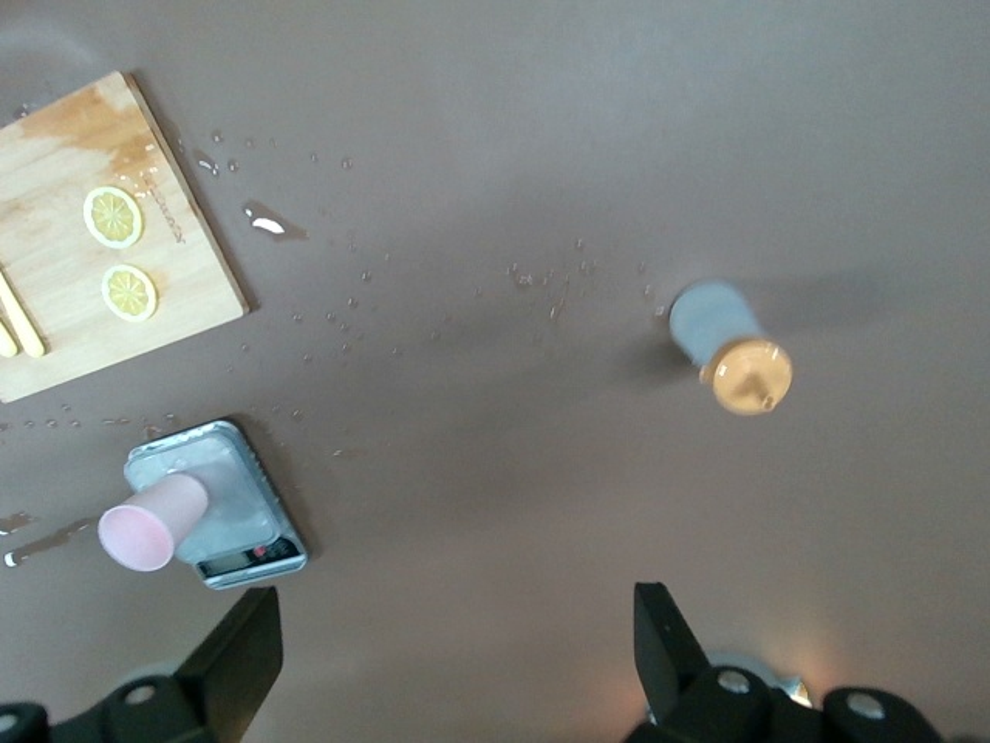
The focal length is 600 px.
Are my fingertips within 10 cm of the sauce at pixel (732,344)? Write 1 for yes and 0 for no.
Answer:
0
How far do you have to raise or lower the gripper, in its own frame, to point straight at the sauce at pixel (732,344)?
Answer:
up: 5.0 cm
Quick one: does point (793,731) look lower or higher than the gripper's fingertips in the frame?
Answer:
lower
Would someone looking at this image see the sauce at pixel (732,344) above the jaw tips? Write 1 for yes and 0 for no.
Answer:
1
